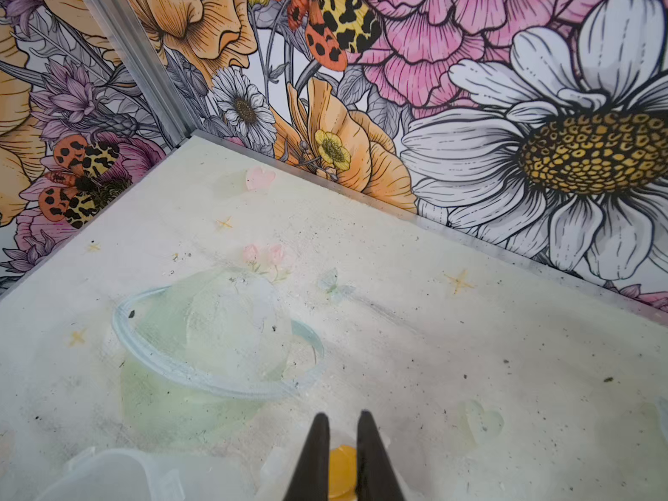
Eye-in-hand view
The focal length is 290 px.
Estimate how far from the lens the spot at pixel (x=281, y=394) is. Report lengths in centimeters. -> 29.0 centimeters
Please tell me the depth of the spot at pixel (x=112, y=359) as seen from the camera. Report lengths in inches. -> 13.2 inches
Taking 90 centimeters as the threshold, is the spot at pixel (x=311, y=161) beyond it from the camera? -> nope
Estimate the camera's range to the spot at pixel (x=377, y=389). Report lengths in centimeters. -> 28.1 centimeters
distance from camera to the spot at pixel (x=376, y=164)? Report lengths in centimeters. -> 39.5 centimeters
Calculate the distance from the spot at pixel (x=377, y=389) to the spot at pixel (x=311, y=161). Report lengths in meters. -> 0.335 meters
